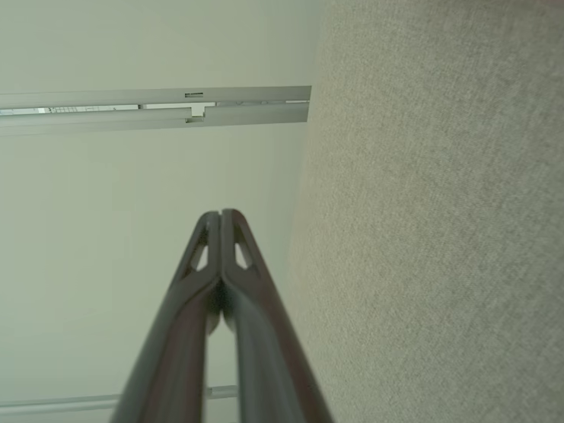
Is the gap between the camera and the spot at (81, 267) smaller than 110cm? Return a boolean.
true
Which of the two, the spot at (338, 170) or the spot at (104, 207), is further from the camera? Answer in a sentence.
It would be the spot at (104, 207).
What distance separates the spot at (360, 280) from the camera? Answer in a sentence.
It's roughly 30.5cm from the lens.
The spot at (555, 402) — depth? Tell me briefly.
15.8cm, roughly.
